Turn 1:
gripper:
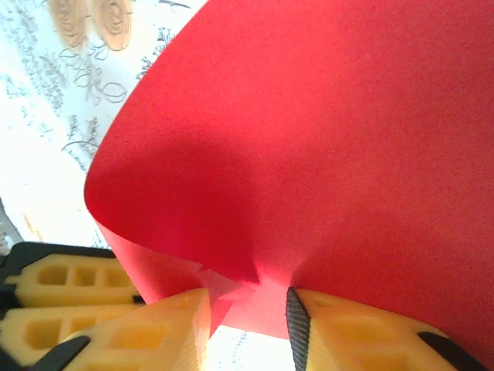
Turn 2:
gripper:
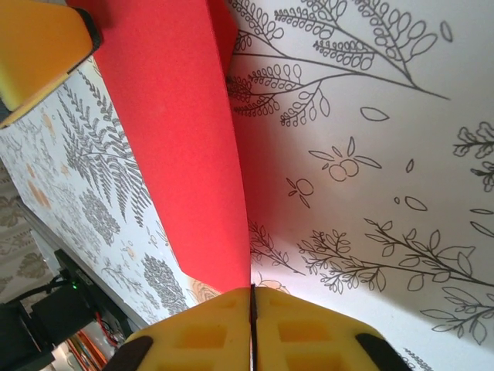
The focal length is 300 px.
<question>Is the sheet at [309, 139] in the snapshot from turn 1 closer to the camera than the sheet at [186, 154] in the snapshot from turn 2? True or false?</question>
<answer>True</answer>
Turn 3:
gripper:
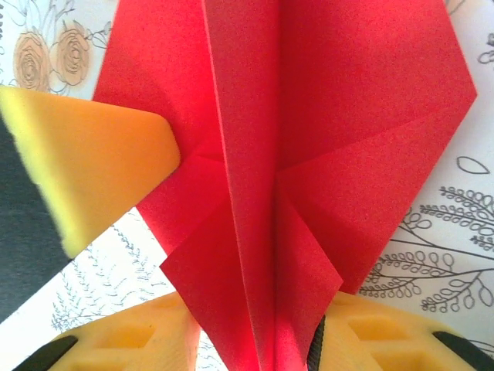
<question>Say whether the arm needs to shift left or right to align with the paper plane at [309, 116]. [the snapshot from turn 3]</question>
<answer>Right</answer>
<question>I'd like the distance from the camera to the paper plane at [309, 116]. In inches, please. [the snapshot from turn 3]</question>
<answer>~3.3 inches</answer>
